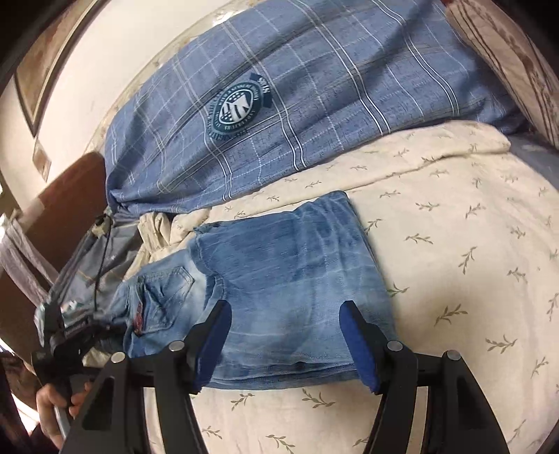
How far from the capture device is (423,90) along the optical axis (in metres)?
0.233

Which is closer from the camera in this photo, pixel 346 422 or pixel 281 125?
pixel 346 422

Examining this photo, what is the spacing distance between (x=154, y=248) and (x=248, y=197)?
26.0cm

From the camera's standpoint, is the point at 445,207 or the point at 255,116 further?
the point at 255,116

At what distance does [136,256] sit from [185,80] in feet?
1.432

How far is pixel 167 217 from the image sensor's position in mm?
482

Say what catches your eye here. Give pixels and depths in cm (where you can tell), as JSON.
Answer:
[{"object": "striped cushion", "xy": [517, 59]}, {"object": "blue plaid pillow", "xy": [314, 105], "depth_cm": 31.5}, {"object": "brown headboard", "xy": [66, 196]}, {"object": "cream leaf-print bedsheet", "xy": [472, 265]}]

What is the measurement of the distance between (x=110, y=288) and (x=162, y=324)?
0.279m

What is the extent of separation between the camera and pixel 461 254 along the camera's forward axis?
13.2 cm

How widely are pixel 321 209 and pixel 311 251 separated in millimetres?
54

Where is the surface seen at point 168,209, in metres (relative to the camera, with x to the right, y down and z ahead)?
(-0.278, -0.088, 0.460)

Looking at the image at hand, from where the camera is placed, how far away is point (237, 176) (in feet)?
1.345

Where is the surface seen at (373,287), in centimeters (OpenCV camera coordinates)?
(6.3, 3.0, 14.0)

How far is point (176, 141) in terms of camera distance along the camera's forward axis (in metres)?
0.427

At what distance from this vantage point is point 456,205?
0.516 feet

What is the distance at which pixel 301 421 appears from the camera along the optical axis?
0.116 metres

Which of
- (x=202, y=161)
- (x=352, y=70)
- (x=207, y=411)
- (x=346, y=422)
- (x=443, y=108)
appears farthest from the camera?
(x=202, y=161)

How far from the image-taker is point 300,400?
128mm
